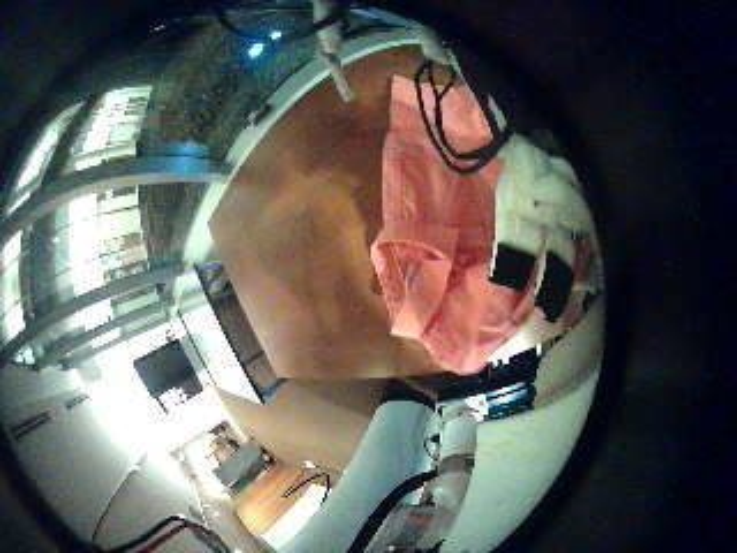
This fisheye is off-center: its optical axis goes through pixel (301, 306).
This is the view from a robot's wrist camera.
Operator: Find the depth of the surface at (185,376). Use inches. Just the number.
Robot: 146.8
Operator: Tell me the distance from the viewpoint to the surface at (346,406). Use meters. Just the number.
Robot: 1.553
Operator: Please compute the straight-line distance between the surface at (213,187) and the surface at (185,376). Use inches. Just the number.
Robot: 177.0
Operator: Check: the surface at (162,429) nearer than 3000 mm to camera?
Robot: nope
